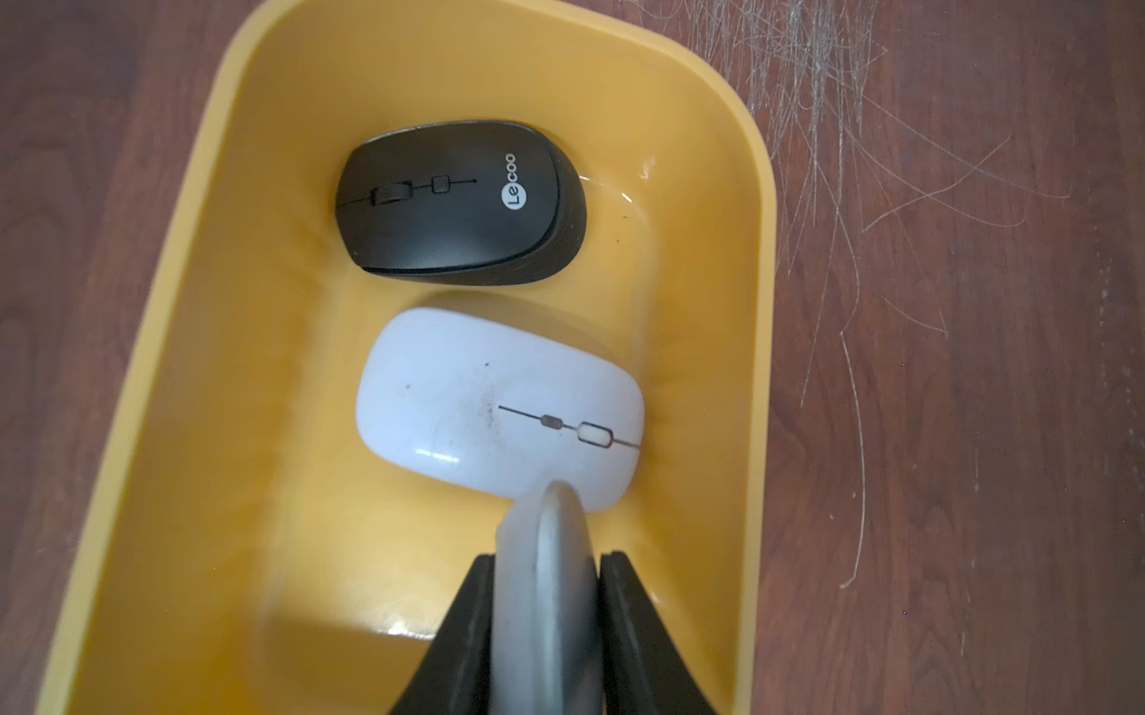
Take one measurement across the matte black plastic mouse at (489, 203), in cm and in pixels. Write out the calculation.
Real size ≈ 9.5 cm
Opposite edges: (335, 203), (585, 203)
Size in pixels = 585 - 335 = 250 px
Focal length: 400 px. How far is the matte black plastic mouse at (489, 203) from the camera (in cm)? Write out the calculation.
Distance = focal length × real size / size in pixels = 400 × 9.5 / 250 = 15.2 cm
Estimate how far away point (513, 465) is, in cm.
14.2
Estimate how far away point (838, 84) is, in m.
0.229
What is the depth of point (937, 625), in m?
0.199
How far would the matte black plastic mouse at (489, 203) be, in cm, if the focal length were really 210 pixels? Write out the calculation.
Distance = focal length × real size / size in pixels = 210 × 9.5 / 250 = 8.0 cm
